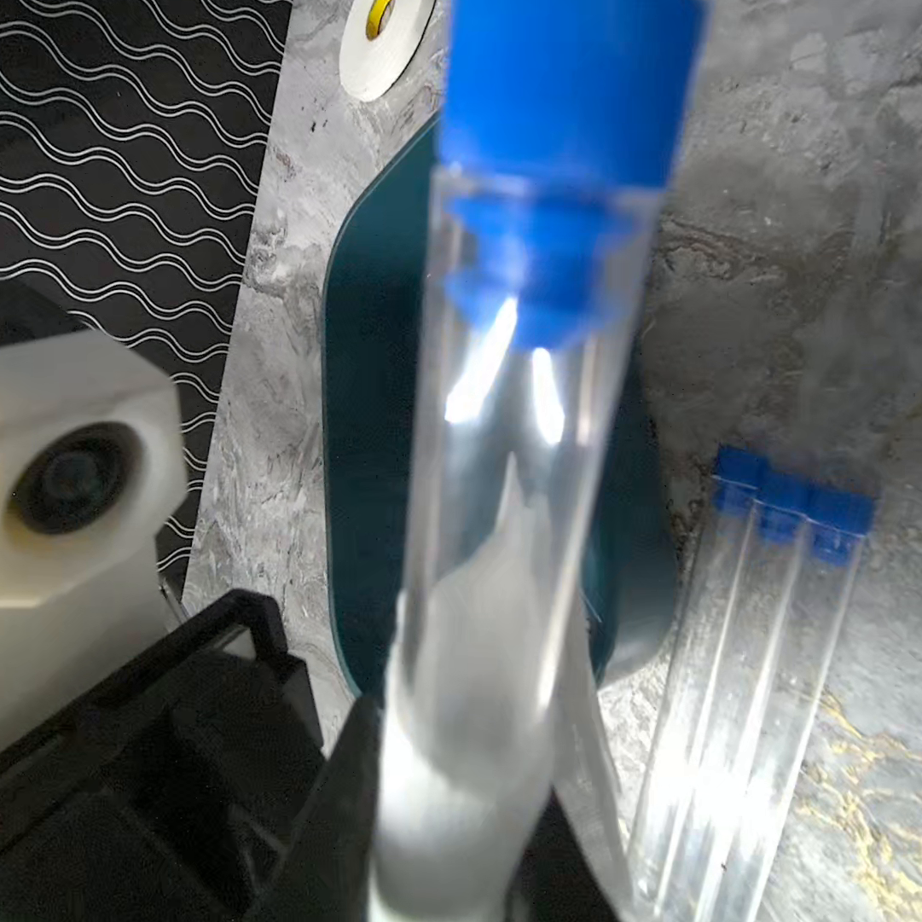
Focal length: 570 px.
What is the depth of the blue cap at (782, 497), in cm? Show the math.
Actual span ≈ 2.1 cm
Endpoints: (772, 542), (788, 474)
Apparent span = √((788 - 772)² + (542 - 474)²) = 70 px
Distance from the camera = focal length · actual span / apparent span = 570 · 2.1 / 70 = 17.1 cm
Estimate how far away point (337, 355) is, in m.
0.33
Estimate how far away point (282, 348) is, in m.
0.53
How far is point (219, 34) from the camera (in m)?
0.67
